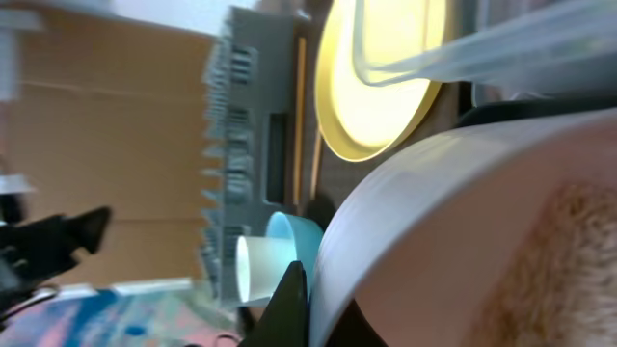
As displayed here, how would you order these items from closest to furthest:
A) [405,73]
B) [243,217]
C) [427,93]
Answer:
[427,93] < [405,73] < [243,217]

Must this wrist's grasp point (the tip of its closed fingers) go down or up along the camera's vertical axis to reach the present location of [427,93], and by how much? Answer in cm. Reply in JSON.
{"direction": "up", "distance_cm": 8.7}

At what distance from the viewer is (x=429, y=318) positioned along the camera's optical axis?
0.11 meters

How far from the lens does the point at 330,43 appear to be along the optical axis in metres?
0.34

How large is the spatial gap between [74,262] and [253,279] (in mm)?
282

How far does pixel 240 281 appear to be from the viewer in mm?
392

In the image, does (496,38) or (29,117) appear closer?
(496,38)

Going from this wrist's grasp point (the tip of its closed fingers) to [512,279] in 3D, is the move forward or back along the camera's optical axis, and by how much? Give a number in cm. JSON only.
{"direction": "forward", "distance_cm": 2.0}

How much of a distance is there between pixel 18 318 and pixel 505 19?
124.0 centimetres

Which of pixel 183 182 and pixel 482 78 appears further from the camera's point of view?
pixel 183 182

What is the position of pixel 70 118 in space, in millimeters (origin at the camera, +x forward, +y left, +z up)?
(890, 675, 155)

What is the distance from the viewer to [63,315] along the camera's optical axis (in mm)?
897

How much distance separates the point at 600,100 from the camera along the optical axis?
11.9cm

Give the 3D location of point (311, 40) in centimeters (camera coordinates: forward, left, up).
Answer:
(42.1, -0.8, 17.8)

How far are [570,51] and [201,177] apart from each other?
1002 millimetres

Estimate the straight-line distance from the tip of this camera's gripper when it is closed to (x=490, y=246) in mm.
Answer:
67

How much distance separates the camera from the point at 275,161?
50.9 centimetres

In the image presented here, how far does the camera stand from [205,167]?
3.371 feet

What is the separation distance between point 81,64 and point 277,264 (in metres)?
0.92

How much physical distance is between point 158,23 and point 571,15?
1087 mm

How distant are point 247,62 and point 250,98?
59mm

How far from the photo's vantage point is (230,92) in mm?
487

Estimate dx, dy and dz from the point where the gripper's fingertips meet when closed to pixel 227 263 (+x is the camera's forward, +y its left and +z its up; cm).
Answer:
(38.5, 12.1, -10.6)

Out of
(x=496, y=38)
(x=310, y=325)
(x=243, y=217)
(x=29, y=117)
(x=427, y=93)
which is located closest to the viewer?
(x=310, y=325)

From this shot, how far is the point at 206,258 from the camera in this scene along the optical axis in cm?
73.7

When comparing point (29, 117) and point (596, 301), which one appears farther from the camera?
point (29, 117)

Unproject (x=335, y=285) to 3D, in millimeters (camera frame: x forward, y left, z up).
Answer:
(69, -7, -25)
